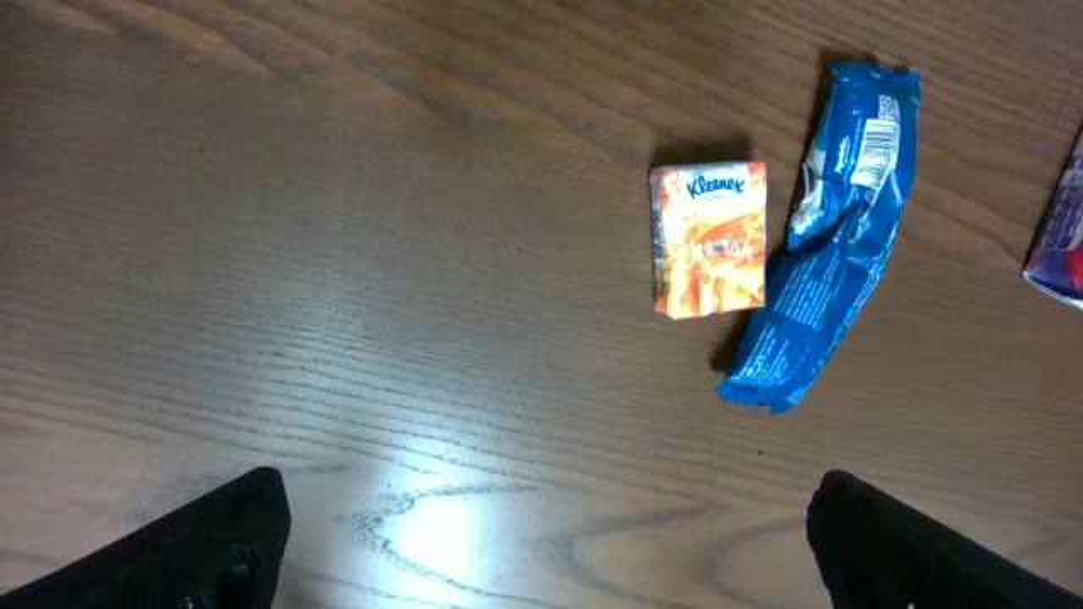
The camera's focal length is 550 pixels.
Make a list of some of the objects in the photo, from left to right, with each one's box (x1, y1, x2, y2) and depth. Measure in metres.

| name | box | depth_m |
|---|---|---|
| orange Kleenex tissue pack | [650, 162, 767, 320] | 0.262 |
| blue snack wrapper | [717, 61, 921, 414] | 0.269 |

